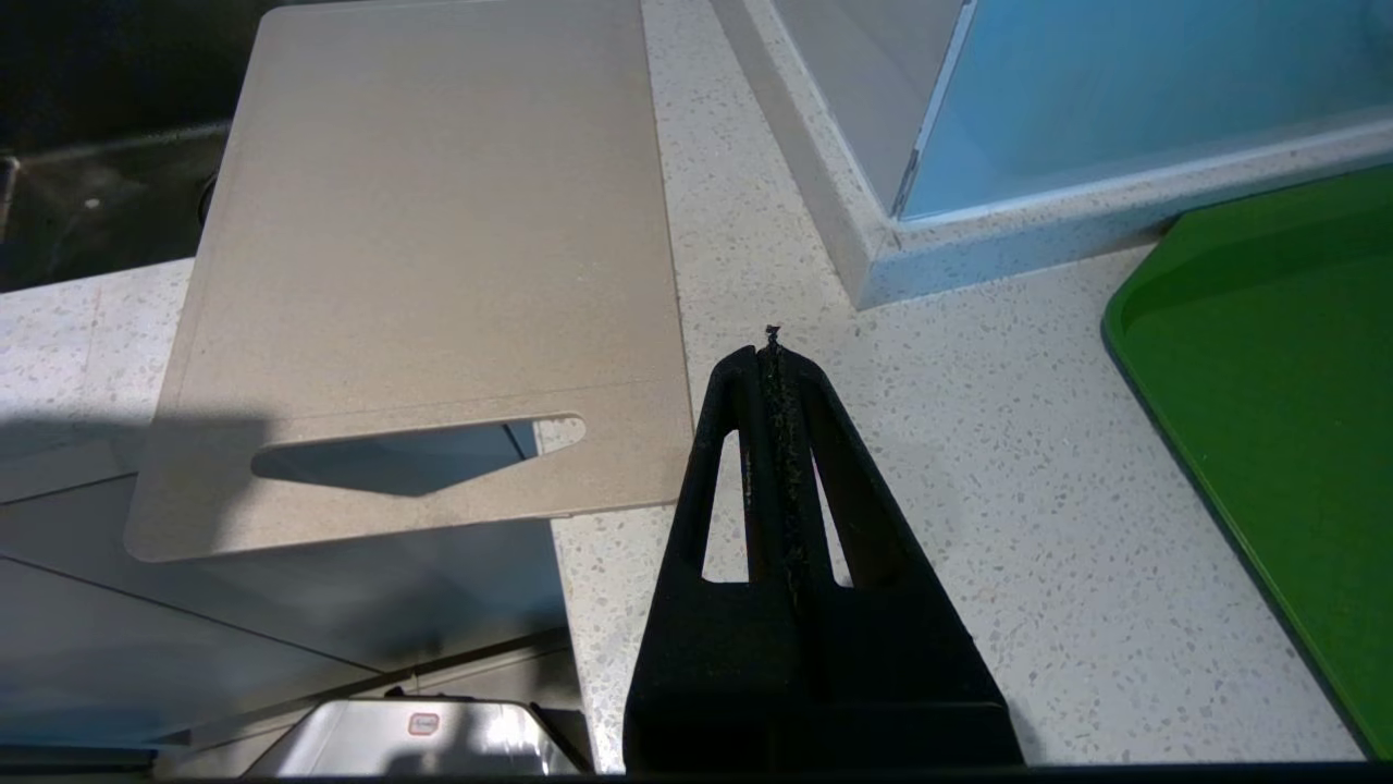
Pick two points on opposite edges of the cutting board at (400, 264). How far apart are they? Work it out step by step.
Real span ≈ 24.9 cm
Edges: (190, 288), (668, 234)
Span in the image = √((668 − 190)² + (288 − 234)²) = 481 px
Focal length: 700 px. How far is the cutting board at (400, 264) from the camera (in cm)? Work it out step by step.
Depth = focal length × real span ÷ span in the image = 700 × 24.9 ÷ 481 = 36.2 cm
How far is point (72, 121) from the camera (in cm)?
66.4
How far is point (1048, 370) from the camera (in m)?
0.33
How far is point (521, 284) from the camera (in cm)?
35.1
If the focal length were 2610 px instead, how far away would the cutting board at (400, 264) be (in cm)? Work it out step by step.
Depth = focal length × real span ÷ span in the image = 2610 × 24.9 ÷ 481 = 135.1 cm
